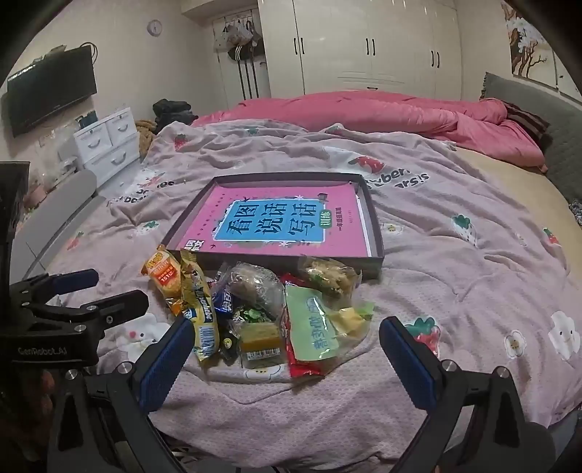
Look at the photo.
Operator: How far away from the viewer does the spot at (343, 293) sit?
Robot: approximately 21.6 centimeters
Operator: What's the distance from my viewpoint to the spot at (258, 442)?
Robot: approximately 14.6 centimeters
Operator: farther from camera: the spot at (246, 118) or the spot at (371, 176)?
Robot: the spot at (246, 118)
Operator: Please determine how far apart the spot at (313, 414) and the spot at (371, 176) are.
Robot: approximately 43.4 centimeters
